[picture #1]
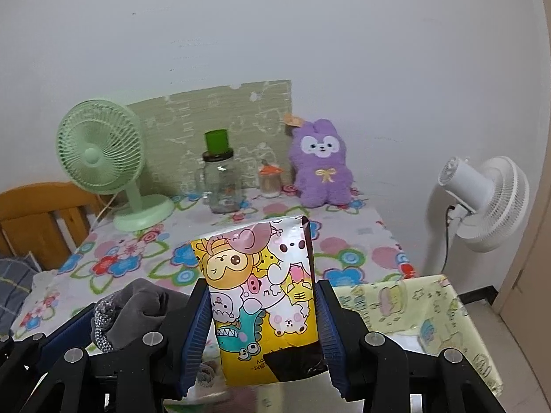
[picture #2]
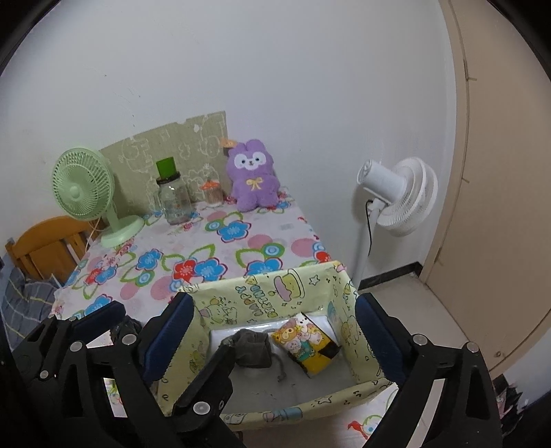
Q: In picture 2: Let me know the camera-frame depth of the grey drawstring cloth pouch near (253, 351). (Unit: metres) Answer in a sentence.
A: Along the camera's viewing axis, the grey drawstring cloth pouch near (253, 351) is 0.200 m out.
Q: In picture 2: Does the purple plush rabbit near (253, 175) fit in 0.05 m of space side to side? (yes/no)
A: No
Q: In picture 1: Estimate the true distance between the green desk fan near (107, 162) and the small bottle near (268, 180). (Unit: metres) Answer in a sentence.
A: Between the green desk fan near (107, 162) and the small bottle near (268, 180), the distance is 0.376 m.
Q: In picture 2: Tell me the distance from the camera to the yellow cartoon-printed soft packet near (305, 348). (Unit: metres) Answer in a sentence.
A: From the lens, the yellow cartoon-printed soft packet near (305, 348) is about 0.214 m away.
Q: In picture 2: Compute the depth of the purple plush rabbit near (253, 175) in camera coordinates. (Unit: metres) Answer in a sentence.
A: In camera coordinates, the purple plush rabbit near (253, 175) has a depth of 0.560 m.
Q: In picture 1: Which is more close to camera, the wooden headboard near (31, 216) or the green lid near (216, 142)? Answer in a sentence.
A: Of the wooden headboard near (31, 216) and the green lid near (216, 142), the one in front from the camera's view is the green lid.
